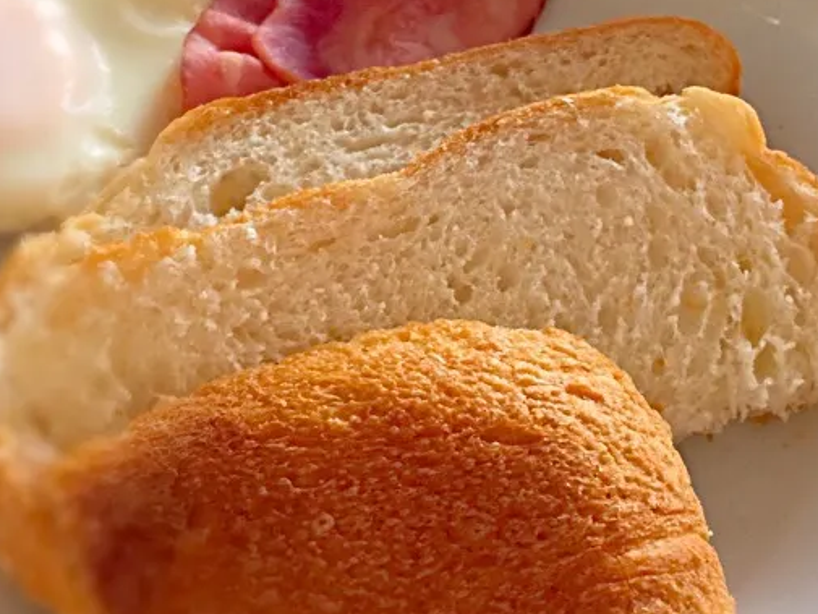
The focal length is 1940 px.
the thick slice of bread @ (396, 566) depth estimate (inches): 12
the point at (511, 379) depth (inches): 13
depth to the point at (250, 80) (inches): 15
